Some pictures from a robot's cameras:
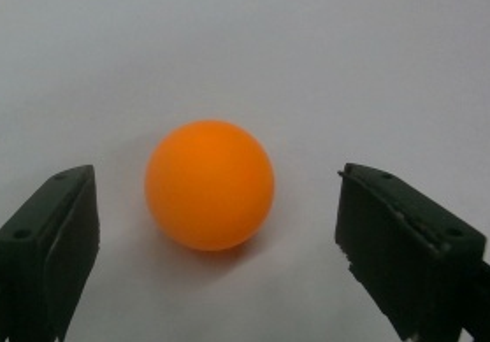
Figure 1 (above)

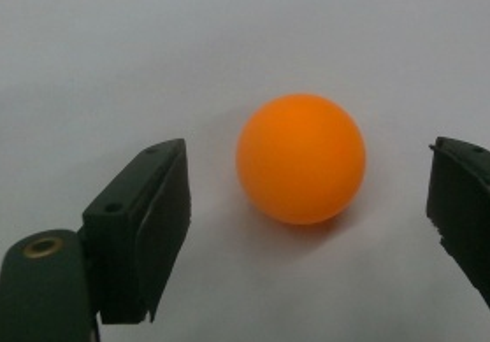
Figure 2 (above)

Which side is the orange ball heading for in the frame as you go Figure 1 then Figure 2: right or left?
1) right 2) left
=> 1)
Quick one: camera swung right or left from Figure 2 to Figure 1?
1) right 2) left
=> 1)
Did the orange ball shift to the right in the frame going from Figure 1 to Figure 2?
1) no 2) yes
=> 2)
